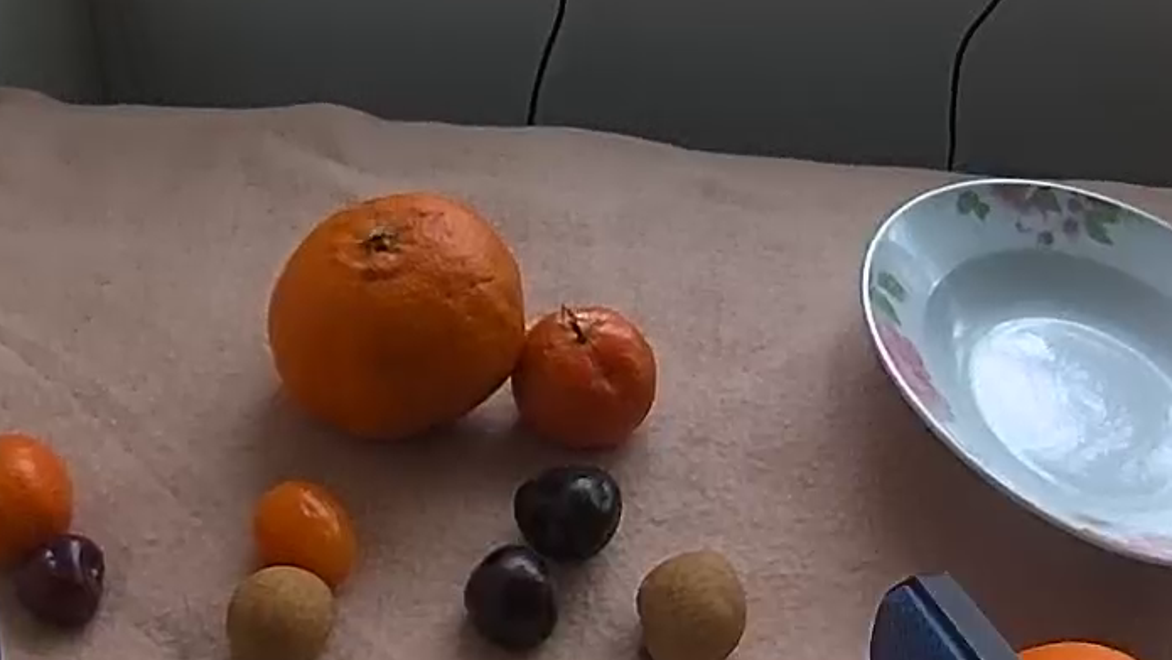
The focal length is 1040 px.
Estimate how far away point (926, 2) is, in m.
0.499
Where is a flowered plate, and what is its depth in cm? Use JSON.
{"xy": [1069, 343], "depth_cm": 31.8}
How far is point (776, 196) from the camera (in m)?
0.393
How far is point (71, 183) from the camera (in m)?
0.393
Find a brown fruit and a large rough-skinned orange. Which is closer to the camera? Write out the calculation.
Brown fruit: pixel (284, 610), depth: about 23.1 cm
Large rough-skinned orange: pixel (395, 313), depth: about 26.9 cm
Depths: 23.1 < 26.9
Closer: brown fruit
